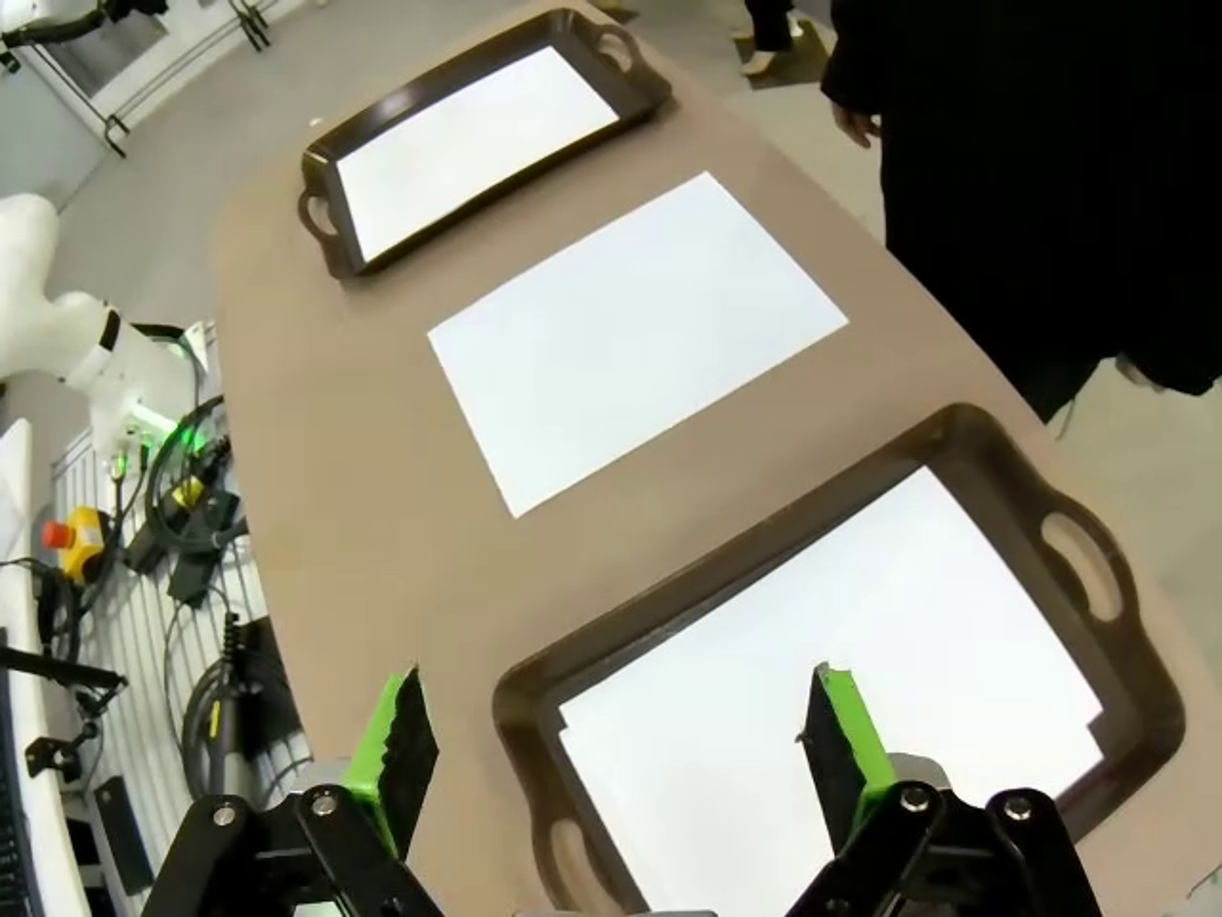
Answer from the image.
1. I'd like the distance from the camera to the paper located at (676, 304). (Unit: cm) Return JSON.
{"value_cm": 54.5}
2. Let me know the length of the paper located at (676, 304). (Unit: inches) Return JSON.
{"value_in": 11.6}
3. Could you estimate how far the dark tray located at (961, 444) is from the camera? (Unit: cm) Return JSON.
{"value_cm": 43.4}
